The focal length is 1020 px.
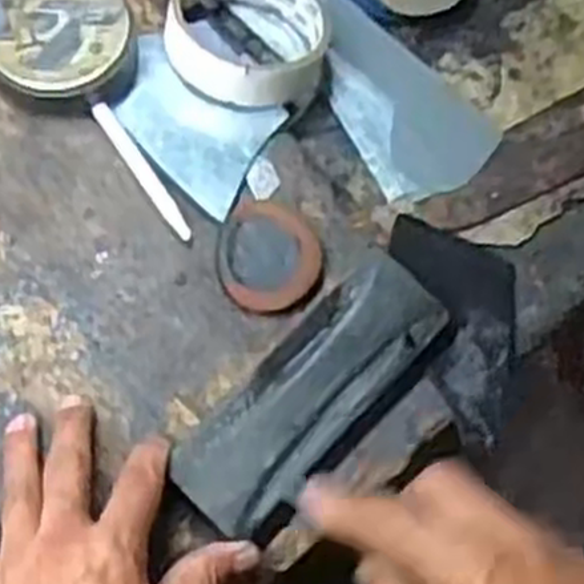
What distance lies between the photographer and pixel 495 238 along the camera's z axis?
1.793 ft

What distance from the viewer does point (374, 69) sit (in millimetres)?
581

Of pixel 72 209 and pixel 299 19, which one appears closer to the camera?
pixel 72 209

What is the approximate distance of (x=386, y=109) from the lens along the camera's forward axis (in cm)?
57.4

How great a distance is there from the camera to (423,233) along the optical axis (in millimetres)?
540

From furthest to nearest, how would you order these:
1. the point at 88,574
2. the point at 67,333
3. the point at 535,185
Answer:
1. the point at 535,185
2. the point at 67,333
3. the point at 88,574

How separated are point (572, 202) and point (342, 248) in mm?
128

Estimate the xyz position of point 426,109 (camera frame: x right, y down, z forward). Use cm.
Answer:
(7.1, -9.7, 57.8)

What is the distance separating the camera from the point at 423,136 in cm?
57.2

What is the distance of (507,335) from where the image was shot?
51.8 cm

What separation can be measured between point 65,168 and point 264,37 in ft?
0.45

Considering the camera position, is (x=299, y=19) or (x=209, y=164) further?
(x=299, y=19)

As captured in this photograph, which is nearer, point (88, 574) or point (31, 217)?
point (88, 574)

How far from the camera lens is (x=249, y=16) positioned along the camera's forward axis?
584 mm

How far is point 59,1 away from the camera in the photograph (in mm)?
531

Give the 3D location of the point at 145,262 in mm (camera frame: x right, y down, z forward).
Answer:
(-72, -15, 505)

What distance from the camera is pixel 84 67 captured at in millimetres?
518

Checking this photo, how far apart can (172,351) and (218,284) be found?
4.1cm

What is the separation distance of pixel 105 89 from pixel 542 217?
0.772ft

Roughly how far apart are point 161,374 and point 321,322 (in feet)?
0.26

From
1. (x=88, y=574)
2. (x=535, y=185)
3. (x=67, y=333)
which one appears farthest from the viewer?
(x=535, y=185)

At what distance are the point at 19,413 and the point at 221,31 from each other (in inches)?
9.63

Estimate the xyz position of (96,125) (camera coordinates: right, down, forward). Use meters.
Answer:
(-0.101, -0.086, 0.532)
